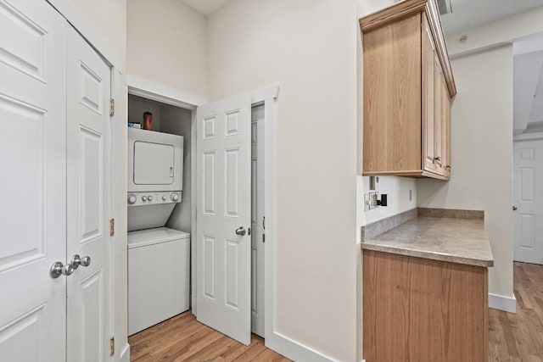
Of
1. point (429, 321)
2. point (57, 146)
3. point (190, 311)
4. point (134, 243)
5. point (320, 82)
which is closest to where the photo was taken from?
point (57, 146)

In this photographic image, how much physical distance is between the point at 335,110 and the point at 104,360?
213 centimetres

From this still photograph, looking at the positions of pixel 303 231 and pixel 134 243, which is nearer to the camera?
pixel 303 231

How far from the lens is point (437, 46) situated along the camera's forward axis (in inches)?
78.2

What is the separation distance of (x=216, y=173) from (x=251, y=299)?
1.17 m

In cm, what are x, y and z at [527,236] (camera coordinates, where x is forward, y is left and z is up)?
(482, -458, -100)

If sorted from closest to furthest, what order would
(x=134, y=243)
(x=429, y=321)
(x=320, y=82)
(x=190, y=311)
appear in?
(x=429, y=321), (x=320, y=82), (x=134, y=243), (x=190, y=311)

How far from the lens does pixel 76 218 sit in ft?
4.37

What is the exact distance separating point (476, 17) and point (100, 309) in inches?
163

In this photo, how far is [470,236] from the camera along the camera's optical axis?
2.14m

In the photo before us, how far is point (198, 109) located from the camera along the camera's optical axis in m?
2.66

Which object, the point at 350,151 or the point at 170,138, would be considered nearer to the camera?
the point at 350,151

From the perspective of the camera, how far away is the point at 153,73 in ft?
7.60

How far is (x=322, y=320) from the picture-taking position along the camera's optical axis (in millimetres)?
1870

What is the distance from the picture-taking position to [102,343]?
5.23 ft

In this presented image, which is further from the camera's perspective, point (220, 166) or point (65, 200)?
point (220, 166)

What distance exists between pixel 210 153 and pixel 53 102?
4.63 ft

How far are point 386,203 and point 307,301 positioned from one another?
95 centimetres

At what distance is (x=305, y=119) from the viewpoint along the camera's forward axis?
197cm

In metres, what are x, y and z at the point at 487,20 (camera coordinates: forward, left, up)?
(2.85, -2.29, 1.70)

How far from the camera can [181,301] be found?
2.73 metres

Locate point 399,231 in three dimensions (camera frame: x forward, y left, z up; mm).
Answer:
(2238, -1063, -424)

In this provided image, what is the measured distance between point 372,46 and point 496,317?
300 cm
